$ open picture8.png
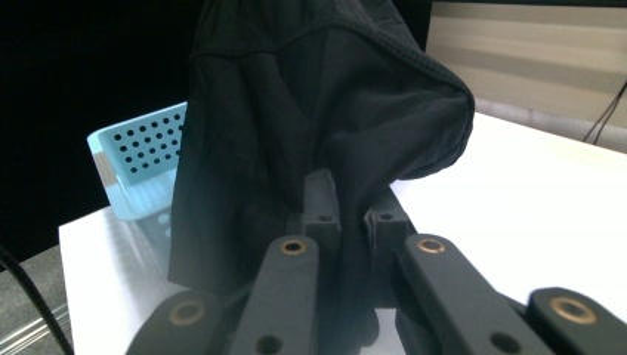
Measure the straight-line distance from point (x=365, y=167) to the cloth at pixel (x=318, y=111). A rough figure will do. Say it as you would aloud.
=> four centimetres
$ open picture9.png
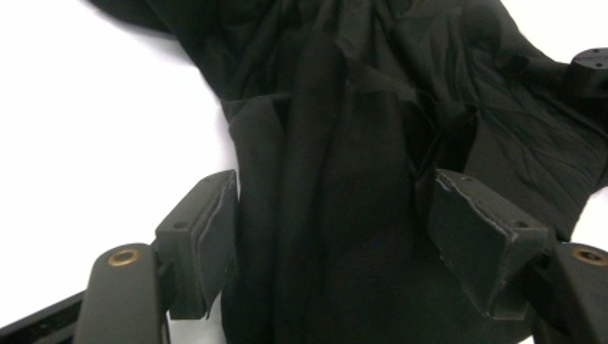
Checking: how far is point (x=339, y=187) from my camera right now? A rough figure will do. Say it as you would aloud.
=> ten centimetres
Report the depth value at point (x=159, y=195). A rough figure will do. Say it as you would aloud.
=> twelve centimetres
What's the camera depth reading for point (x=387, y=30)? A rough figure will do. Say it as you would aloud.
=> eighteen centimetres
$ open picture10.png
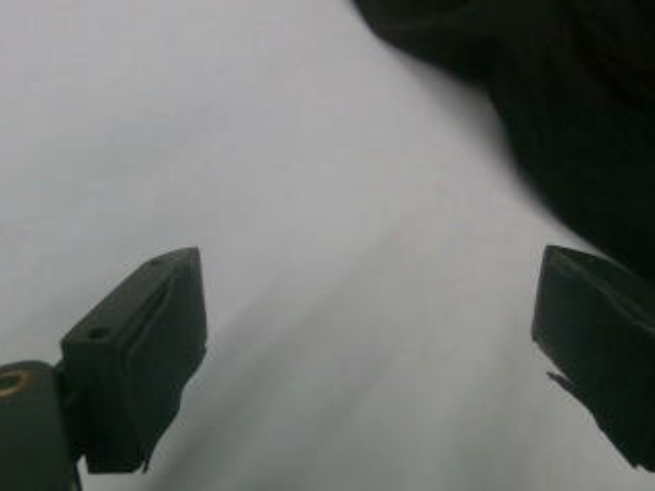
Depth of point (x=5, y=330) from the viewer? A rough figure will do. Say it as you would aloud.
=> twelve centimetres
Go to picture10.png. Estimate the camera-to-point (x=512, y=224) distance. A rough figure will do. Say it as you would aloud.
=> sixteen centimetres
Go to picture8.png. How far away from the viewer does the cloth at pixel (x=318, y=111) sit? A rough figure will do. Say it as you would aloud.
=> thirteen centimetres
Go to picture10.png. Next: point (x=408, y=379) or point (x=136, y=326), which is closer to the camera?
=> point (x=136, y=326)
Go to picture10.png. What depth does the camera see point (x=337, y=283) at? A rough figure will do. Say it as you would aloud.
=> fourteen centimetres
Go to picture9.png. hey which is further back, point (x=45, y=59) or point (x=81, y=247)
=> point (x=45, y=59)
